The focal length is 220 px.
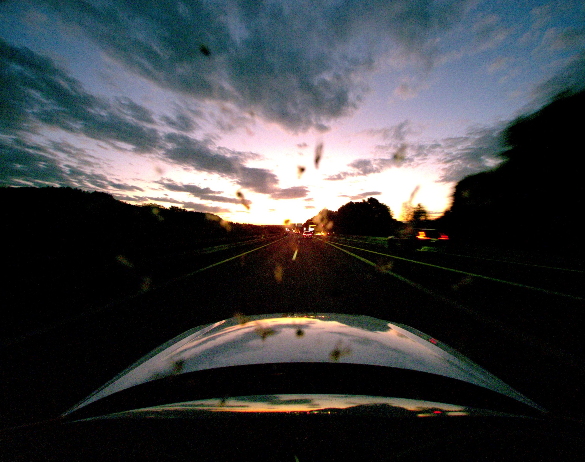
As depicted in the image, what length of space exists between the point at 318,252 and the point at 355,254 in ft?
8.98

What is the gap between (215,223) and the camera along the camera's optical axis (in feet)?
56.6

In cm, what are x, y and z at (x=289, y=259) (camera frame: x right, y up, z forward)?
(-39, -158, 1194)

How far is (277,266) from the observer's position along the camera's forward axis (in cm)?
958

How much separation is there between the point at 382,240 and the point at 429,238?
15.0 metres

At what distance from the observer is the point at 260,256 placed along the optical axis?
44.3 feet

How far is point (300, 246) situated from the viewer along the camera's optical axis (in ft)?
69.8

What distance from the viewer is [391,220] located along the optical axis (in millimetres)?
67897

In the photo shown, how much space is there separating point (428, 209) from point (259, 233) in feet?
87.9

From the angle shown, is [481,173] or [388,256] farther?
[481,173]

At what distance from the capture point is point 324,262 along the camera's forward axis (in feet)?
34.6

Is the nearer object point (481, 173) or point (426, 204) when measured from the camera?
point (481, 173)

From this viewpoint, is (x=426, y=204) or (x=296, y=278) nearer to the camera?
(x=296, y=278)

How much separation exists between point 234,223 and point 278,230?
124 feet

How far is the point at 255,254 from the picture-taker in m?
15.0

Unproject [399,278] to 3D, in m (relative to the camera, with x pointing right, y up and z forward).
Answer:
(3.17, -1.48, 6.75)

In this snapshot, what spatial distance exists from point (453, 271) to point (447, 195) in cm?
2043

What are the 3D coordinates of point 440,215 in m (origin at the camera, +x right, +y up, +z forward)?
(18.11, 1.76, 27.57)

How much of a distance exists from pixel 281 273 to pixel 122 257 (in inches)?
198

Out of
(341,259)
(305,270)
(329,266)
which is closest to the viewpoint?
(305,270)

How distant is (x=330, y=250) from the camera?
56.2ft

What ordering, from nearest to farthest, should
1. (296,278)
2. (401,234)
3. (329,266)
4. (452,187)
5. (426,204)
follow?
(296,278)
(329,266)
(401,234)
(452,187)
(426,204)

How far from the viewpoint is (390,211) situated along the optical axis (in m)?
76.5
